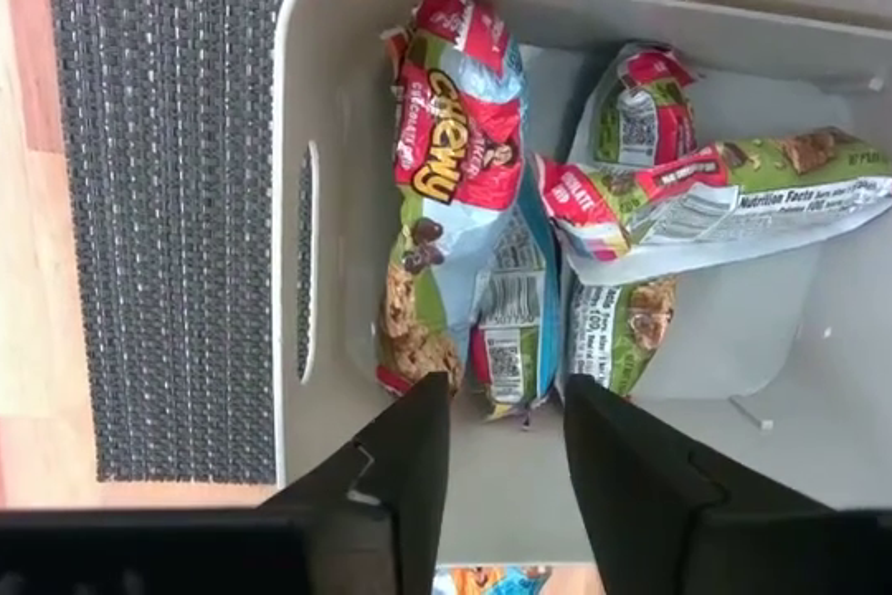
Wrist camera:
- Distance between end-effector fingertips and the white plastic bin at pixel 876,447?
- Approximately 14.1 cm.
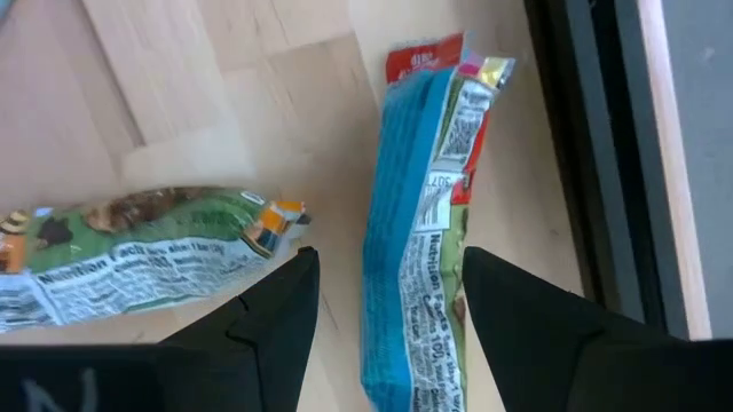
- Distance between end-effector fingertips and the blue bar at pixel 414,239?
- Approximately 1.1 cm.
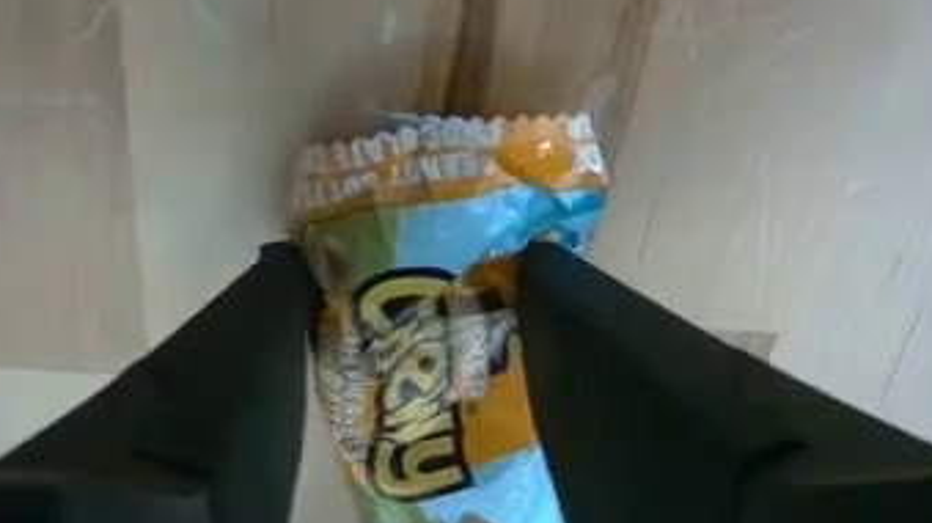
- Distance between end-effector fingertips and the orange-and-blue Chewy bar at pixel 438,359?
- Approximately 1.2 cm.
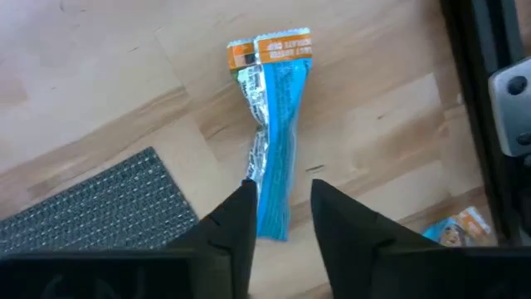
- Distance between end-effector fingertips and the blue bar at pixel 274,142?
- Approximately 3.4 cm.
